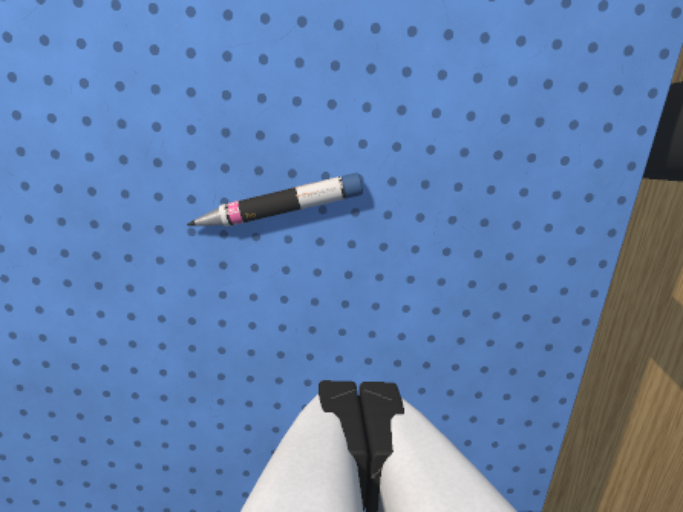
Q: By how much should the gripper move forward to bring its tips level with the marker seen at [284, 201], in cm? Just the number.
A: 19.3
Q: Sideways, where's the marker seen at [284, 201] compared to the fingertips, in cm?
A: left 3.4
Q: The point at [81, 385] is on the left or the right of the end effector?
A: left
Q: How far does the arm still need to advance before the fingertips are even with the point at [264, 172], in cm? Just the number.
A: 20.9
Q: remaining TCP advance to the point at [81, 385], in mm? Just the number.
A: 207
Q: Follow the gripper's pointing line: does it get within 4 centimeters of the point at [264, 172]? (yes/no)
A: No.
